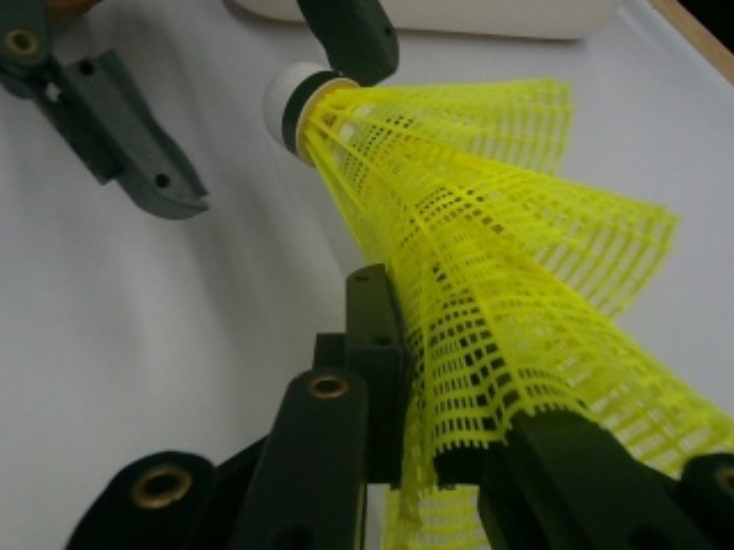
What's the camera's distance to the point at (498, 223)? (in inches) Return JSON.
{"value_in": 3.5}
The point at (72, 347) is how far from the camera? (in inches) Return JSON.
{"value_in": 5.4}
How far is the point at (361, 163) from me, looking through this camera? (in inches) Return JSON.
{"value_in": 4.0}
Of the two, the point at (705, 253) and the point at (496, 35), which is closest to the camera? Return JSON.
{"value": "point at (705, 253)"}
How far does the camera sit from the point at (152, 234)? (in inches) Return JSON.
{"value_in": 6.4}
